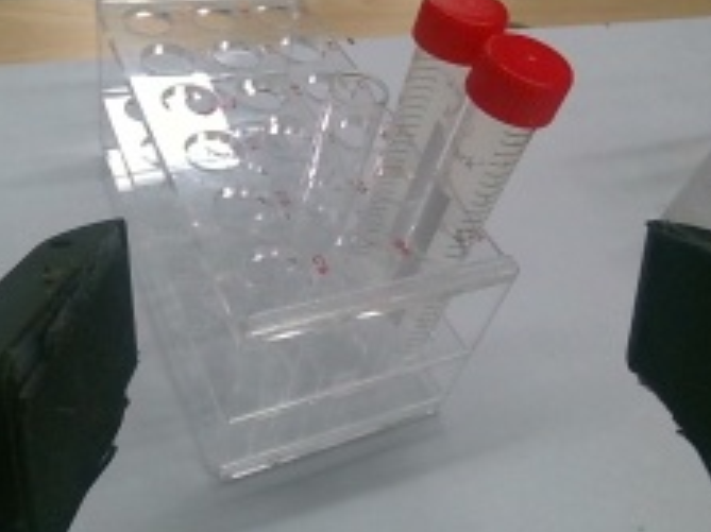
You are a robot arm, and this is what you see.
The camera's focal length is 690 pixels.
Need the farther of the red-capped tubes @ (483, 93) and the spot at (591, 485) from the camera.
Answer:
The spot at (591, 485).
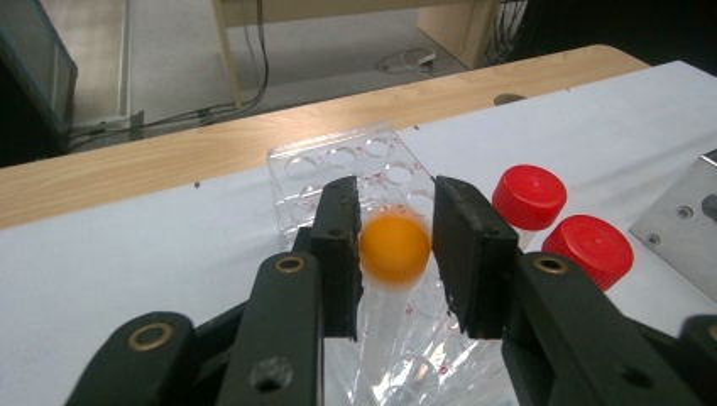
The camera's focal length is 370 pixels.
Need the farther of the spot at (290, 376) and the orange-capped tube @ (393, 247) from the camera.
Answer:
The orange-capped tube @ (393, 247).
